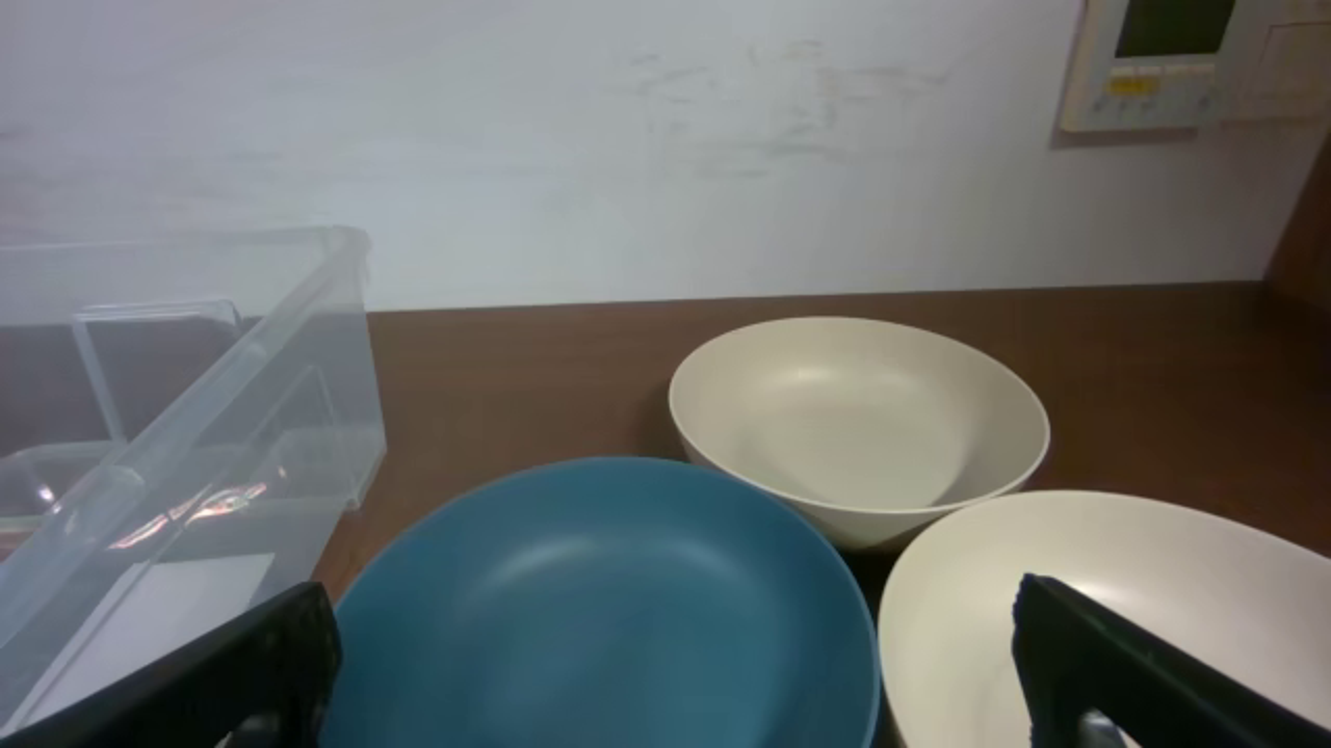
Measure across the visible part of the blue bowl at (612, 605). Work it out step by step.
Actual size ≈ 20.0 cm
Edges: (342, 602), (864, 602)
Size in pixels = 864 − 342 = 522 px
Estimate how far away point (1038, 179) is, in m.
0.57
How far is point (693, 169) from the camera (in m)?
0.57
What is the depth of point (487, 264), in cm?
61.0
